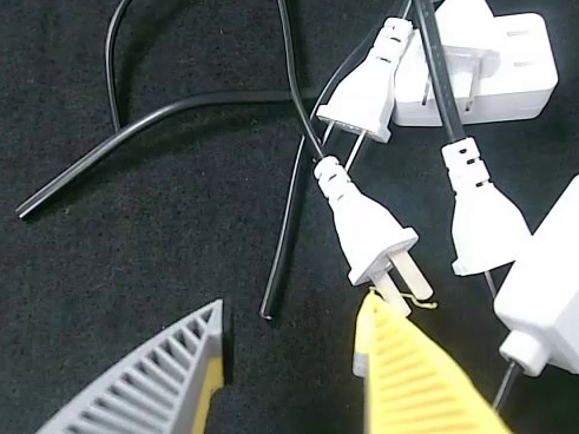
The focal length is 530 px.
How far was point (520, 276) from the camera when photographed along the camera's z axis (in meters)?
0.148

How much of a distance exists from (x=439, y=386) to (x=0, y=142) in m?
0.168

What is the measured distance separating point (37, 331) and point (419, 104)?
0.139 m

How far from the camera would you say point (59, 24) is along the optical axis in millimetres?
207

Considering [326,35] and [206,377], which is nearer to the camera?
[206,377]

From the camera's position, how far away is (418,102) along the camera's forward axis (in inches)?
6.74

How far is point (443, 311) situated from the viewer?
164mm

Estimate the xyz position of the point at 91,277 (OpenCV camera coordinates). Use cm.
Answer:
(-6.4, 2.0, 16.9)

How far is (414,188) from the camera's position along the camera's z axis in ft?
0.586

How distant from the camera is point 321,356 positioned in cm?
15.9

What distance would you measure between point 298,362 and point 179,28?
0.132 m

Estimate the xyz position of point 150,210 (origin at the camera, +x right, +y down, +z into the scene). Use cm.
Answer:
(-4.7, -0.2, 17.7)

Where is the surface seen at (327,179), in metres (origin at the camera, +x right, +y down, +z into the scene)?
(0.012, -0.011, 0.166)

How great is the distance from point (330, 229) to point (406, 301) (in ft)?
0.105

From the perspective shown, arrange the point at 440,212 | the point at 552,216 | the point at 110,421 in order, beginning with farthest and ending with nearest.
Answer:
the point at 440,212
the point at 552,216
the point at 110,421

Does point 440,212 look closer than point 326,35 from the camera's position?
Yes

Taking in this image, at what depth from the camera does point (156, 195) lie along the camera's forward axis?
0.587 ft

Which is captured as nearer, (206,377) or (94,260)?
(206,377)

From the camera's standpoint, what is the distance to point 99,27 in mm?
206

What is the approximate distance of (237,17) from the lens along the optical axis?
0.206 meters

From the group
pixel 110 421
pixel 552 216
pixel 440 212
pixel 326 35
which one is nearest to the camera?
pixel 110 421

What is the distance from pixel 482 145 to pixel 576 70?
45mm

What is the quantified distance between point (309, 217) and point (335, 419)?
0.062m
